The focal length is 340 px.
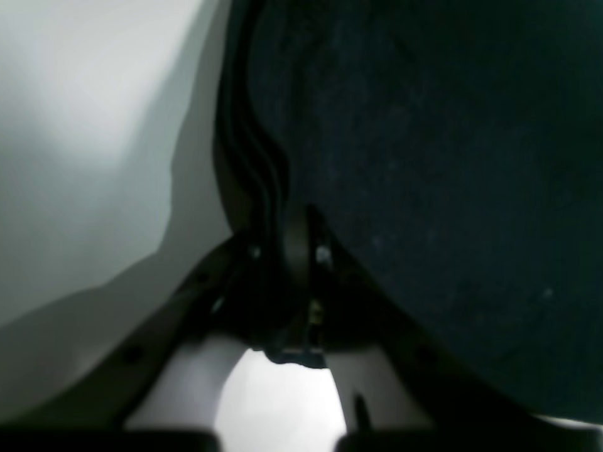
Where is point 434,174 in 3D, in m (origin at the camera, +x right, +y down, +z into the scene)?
(0.055, -0.021, 0.145)

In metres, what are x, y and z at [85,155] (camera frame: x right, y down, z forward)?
(-0.069, -0.022, 0.104)

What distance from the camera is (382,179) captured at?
0.136 m

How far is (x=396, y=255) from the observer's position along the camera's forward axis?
13.9cm

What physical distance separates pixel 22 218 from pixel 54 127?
0.030m

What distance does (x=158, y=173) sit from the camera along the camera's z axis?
113 mm

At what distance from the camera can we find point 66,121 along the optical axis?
0.102 metres

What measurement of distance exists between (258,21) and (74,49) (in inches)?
2.41

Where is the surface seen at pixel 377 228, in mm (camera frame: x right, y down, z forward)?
(29, 1, 135)

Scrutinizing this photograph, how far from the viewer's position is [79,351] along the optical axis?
4.12 inches

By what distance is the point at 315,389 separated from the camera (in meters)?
0.138

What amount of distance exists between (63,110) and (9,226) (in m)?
0.039

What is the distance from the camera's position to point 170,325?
0.067m

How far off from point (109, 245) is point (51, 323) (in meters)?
0.030

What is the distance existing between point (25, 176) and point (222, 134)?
0.201 feet

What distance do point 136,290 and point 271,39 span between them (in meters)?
0.097

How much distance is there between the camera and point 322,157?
12.5cm

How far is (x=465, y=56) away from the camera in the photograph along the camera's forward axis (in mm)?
151
